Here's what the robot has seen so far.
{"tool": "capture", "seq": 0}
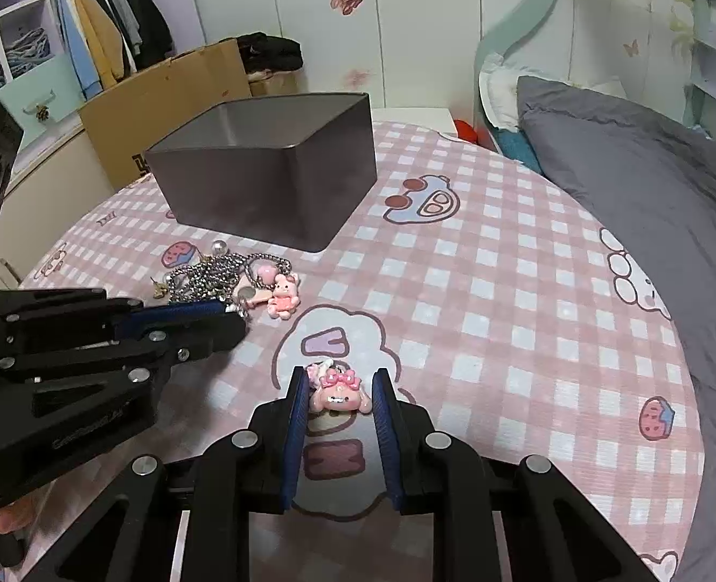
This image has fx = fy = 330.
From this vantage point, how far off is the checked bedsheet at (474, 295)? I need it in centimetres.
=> 15.8 cm
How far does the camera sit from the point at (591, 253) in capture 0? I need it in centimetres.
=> 17.0 cm
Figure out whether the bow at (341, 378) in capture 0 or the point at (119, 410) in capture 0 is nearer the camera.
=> The point at (119, 410) in capture 0
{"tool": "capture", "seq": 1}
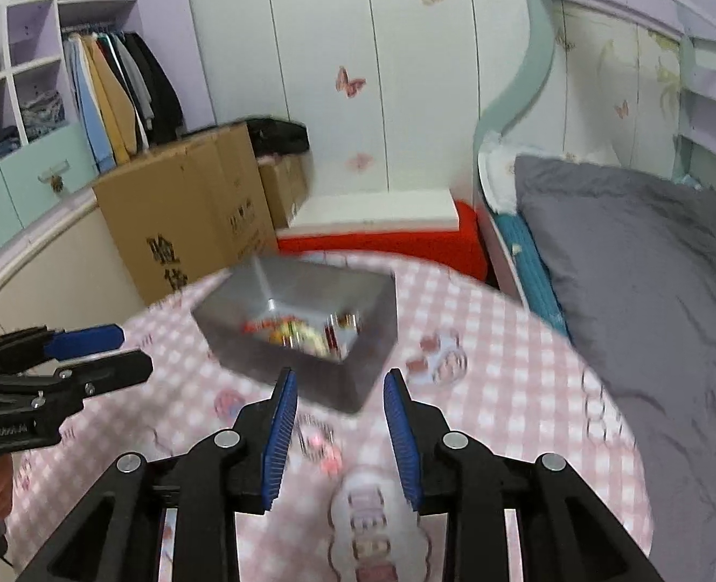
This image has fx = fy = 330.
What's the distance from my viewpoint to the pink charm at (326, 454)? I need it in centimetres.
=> 20.7 cm
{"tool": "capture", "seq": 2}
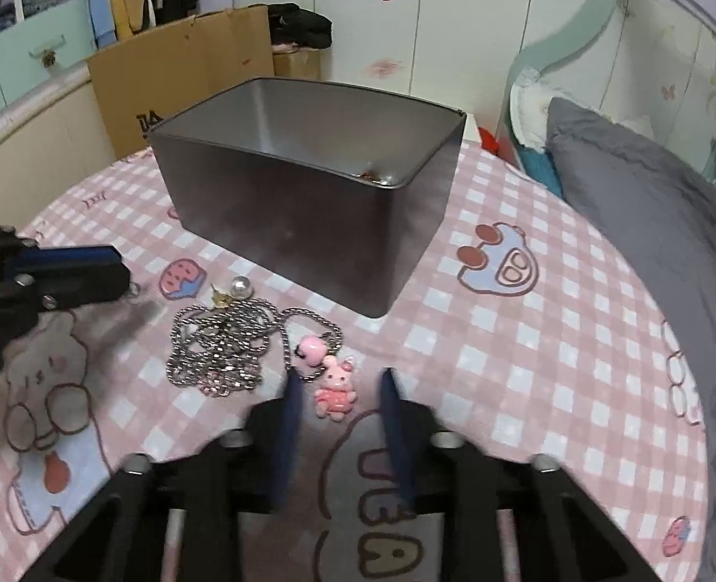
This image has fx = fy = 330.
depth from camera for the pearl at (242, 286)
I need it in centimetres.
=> 14.9 cm
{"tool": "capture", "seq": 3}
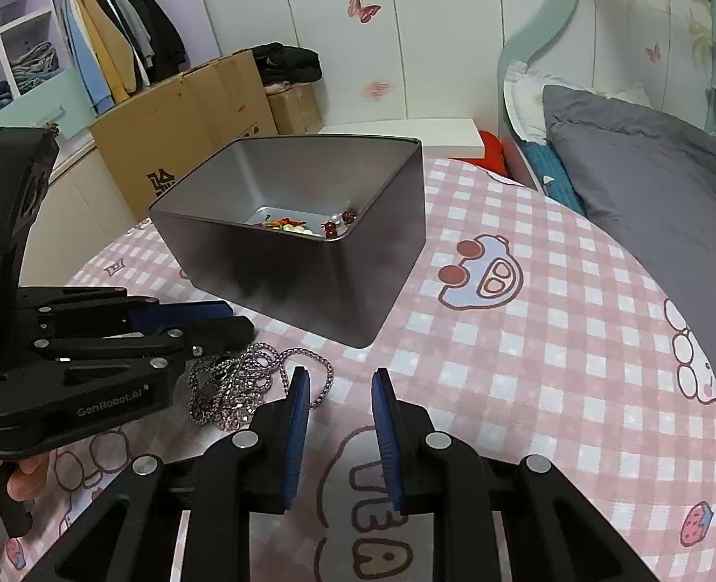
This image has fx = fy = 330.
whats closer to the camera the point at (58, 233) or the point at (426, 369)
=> The point at (426, 369)
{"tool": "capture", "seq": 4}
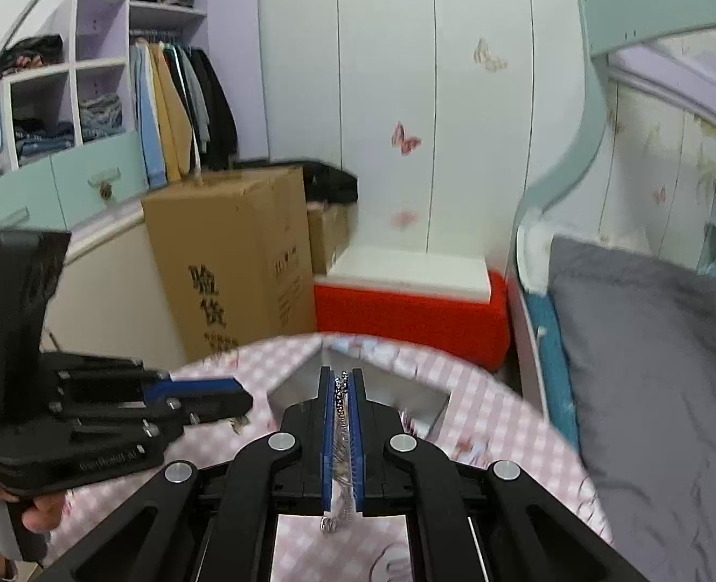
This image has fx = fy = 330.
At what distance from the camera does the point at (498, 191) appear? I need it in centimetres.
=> 124.5 cm
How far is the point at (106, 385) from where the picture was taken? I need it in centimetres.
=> 13.9 cm
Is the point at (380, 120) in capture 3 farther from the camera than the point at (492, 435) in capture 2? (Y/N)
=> Y
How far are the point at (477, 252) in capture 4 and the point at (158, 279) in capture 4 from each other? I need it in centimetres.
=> 128.4 cm
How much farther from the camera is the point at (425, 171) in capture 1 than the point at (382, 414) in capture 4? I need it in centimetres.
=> 123.0 cm
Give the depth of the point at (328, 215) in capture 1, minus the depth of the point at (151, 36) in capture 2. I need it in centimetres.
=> 78.3 cm
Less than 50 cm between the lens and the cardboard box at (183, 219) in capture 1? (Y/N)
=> N
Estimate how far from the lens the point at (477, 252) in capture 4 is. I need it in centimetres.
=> 140.0 cm
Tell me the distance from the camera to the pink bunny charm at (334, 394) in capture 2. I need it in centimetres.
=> 12.1 cm
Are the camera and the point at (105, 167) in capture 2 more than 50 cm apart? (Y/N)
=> Y
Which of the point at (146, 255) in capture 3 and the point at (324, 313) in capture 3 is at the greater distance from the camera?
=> The point at (146, 255) in capture 3
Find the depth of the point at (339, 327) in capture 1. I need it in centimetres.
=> 30.1 cm
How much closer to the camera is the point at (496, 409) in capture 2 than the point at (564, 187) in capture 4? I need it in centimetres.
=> 100.1 cm
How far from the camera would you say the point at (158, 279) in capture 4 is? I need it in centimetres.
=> 100.7 cm
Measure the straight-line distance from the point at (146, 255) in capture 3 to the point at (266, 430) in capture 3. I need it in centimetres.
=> 24.6 cm
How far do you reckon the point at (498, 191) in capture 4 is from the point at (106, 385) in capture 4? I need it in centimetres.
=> 139.5 cm
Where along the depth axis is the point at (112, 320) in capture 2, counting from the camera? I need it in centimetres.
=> 13.8 cm
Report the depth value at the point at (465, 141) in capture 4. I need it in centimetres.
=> 118.1 cm
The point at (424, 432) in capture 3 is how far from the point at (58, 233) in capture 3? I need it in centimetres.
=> 102.5 cm
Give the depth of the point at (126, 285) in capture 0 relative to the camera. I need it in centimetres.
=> 19.2 cm
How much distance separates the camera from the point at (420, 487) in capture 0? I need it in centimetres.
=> 6.6 cm
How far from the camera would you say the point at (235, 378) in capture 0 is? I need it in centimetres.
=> 14.0 cm
